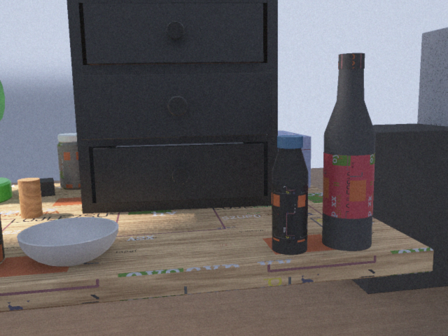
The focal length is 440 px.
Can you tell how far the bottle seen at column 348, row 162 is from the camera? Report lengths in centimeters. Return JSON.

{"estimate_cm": 50.3}

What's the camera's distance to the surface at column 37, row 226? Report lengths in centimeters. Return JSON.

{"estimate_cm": 53.0}

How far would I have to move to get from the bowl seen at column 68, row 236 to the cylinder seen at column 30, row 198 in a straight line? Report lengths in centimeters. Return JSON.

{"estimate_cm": 17.5}

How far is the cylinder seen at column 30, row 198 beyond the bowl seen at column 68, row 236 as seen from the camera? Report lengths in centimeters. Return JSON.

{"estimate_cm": 13.3}

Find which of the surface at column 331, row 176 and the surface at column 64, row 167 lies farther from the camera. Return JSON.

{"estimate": "surface at column 64, row 167"}

